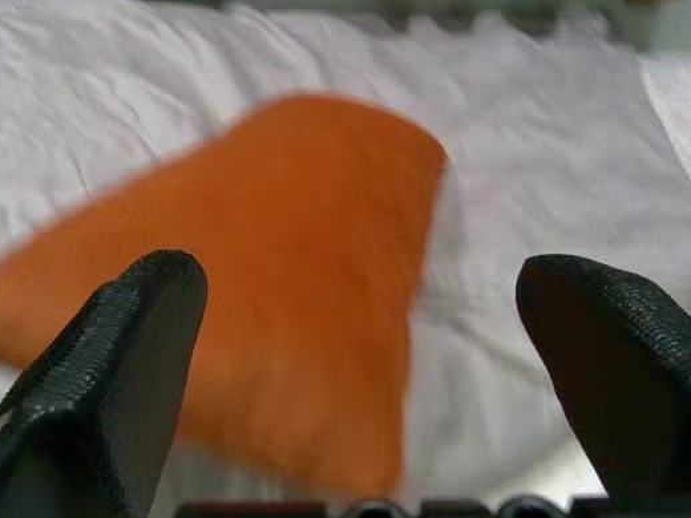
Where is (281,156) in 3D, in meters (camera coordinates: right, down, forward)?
(-0.048, -0.077, 0.396)

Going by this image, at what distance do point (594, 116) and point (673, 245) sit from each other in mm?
286

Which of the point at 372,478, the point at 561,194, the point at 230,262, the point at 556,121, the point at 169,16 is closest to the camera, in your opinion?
the point at 372,478

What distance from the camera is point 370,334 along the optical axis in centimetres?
28.3

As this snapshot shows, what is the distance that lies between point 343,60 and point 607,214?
50.0cm

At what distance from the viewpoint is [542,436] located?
0.357 m

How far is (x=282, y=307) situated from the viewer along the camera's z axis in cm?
26.4

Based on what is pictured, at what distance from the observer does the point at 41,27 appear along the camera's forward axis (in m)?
0.948

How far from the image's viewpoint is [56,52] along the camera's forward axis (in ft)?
2.846

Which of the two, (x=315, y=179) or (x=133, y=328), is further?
(x=315, y=179)

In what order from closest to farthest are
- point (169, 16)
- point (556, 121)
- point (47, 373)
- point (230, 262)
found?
point (47, 373)
point (230, 262)
point (556, 121)
point (169, 16)

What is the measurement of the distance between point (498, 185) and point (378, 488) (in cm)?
45.1

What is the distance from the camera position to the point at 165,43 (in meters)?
0.899

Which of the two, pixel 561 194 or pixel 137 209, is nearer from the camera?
pixel 137 209

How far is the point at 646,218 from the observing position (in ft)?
1.871

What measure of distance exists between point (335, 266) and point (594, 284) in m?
0.223

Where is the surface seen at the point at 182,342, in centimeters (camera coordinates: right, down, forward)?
(-2.8, 1.4, 9.1)

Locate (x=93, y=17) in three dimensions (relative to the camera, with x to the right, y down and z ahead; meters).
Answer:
(-0.477, -0.456, 0.977)

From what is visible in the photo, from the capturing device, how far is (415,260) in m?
0.375

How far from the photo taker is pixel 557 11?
3.244 ft

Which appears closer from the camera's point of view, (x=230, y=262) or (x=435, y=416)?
(x=230, y=262)

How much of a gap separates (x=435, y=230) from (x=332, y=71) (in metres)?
0.423

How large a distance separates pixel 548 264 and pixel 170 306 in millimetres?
66
